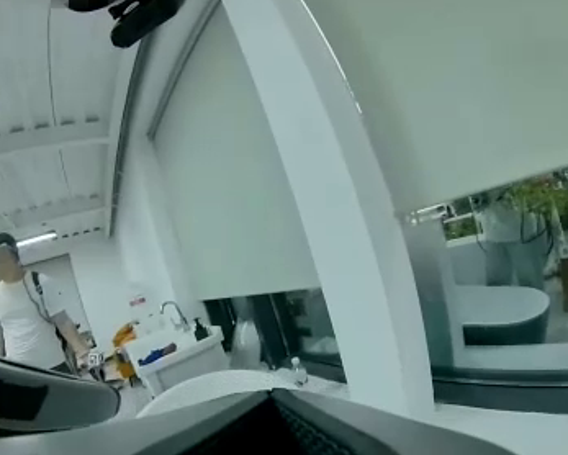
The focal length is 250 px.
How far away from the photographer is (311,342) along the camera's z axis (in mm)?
1392

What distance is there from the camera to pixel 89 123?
6.439ft

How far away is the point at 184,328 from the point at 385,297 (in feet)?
4.747

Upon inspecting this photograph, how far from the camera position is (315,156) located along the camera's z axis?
2.121 feet

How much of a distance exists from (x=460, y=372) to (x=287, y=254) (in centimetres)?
85.3

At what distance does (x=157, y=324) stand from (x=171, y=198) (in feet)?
4.940

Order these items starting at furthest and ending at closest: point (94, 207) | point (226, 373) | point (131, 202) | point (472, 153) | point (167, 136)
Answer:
point (94, 207)
point (131, 202)
point (167, 136)
point (226, 373)
point (472, 153)

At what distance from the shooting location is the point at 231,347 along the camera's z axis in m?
1.785

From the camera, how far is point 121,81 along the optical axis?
5.023 feet

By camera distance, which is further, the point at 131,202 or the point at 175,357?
the point at 131,202

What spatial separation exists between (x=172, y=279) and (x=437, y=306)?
6.146 feet

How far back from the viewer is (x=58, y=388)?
0.089m

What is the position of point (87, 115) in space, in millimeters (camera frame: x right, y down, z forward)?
(-1750, -1097, 1856)

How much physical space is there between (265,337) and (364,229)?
3.574ft

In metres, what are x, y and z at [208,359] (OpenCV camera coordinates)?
(-0.428, 0.734, 1.226)

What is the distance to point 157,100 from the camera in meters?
1.802

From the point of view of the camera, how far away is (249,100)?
1.043 metres

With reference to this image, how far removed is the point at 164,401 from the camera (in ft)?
2.727

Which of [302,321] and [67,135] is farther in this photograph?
[67,135]

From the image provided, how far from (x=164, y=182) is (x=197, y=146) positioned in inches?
29.61

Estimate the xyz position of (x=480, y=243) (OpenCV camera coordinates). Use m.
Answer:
(0.654, 0.028, 0.709)

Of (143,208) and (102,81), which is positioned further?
(143,208)

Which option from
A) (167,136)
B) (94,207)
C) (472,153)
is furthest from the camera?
(94,207)
